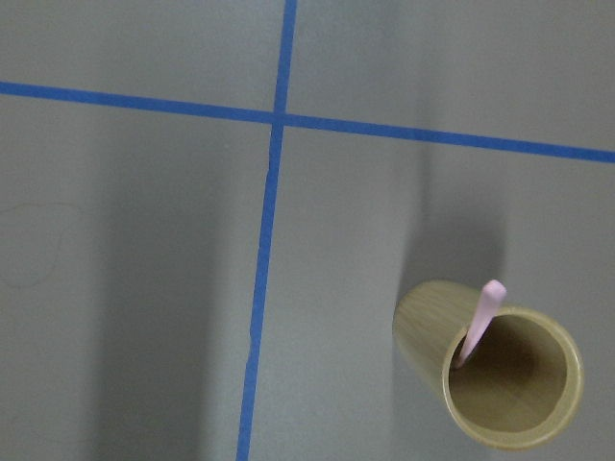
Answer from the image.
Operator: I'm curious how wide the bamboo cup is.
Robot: 2.9 inches
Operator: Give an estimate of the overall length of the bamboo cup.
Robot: 5.4 inches
